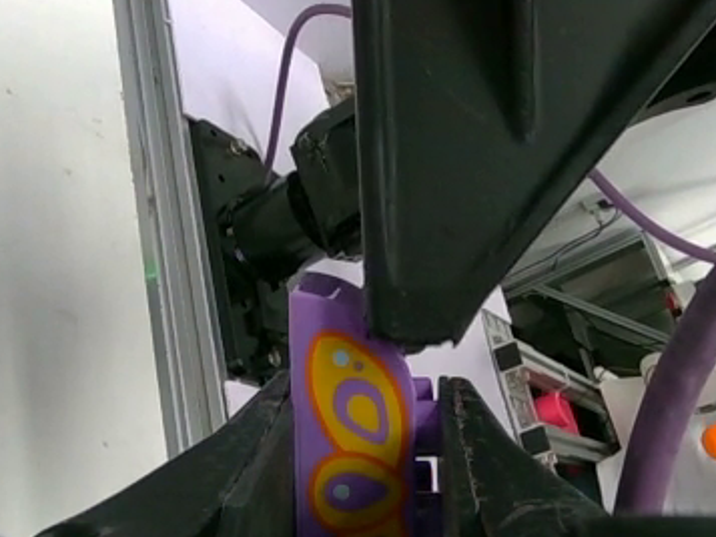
### How distant is the spot at pixel (349, 373) from the spot at pixel (225, 179)? Give it in mm.
From the spot at pixel (225, 179) to the spot at pixel (349, 373) it is 461 mm.

### What's the camera's distance to the spot at pixel (267, 467)? Give it in mm.
From the lens, the spot at pixel (267, 467) is about 97 mm away.

### Give the depth of the spot at pixel (362, 513) relative to the camera. Give it in mm.
The photo places the spot at pixel (362, 513) at a depth of 124 mm.

